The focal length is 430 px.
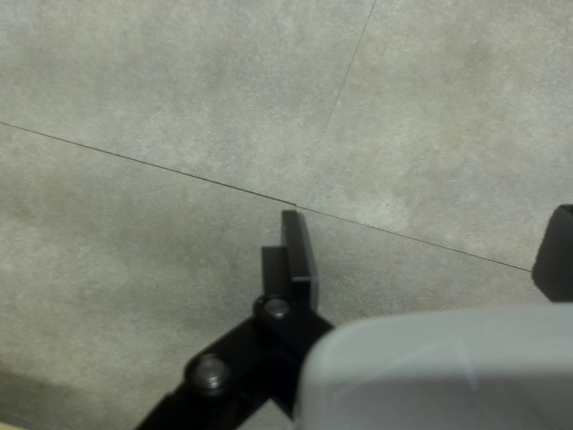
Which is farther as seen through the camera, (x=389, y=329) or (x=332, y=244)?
(x=332, y=244)

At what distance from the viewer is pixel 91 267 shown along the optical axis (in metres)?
0.285

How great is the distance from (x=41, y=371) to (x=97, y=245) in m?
0.126

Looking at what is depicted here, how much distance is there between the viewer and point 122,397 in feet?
1.119

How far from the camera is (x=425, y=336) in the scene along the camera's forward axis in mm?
78

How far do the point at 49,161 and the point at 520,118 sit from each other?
11.26 inches

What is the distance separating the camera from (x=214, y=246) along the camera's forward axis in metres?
0.288

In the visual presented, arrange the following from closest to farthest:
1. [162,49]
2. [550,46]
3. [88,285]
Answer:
[162,49], [550,46], [88,285]

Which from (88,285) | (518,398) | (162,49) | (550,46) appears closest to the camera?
(518,398)

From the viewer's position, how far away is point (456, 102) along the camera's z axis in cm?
26.0

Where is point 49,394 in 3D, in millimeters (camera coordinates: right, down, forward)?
(-188, 143, 332)

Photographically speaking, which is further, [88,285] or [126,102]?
[88,285]

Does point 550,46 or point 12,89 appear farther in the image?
point 550,46

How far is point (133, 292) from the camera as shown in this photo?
297 mm

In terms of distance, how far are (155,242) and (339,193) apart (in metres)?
0.125

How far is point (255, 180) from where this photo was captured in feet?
0.884

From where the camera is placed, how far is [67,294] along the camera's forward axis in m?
0.293

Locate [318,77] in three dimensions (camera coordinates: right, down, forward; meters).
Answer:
(0.018, -0.078, 0.245)

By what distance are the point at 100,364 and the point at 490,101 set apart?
1.076ft

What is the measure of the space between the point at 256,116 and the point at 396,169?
0.095 metres

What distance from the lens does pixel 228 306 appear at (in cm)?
31.1

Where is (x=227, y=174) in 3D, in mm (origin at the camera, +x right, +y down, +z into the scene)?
(-37, -25, 265)

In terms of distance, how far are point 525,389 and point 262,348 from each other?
0.054 m
